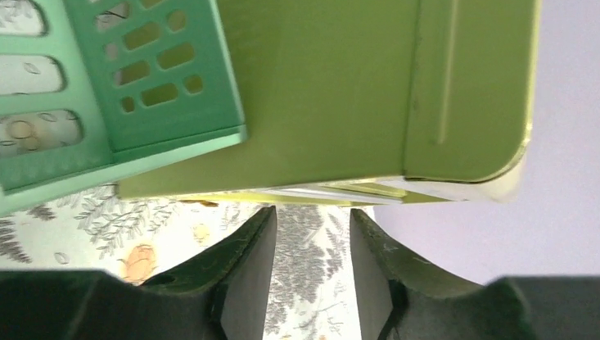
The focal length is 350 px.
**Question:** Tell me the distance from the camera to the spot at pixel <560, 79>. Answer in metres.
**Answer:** 0.373

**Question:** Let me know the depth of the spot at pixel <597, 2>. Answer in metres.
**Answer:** 0.339

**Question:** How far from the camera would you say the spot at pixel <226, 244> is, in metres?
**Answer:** 0.102

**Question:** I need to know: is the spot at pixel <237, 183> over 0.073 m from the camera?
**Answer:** Yes

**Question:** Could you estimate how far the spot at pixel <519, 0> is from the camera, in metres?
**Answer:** 0.090

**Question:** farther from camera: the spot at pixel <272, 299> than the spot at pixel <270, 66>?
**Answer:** Yes

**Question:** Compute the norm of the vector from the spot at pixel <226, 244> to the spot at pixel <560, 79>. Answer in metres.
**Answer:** 0.428

